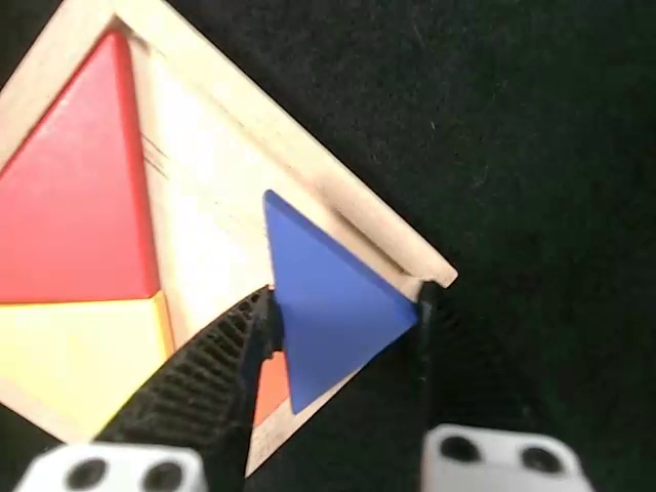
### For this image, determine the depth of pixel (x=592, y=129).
Approximately 131 mm.

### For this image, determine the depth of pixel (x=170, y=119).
Approximately 124 mm.

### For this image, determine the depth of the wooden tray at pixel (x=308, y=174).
Approximately 126 mm.

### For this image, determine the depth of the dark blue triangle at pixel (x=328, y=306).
Approximately 121 mm.

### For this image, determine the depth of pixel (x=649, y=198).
Approximately 137 mm.

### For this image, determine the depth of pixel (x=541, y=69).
Approximately 126 mm.

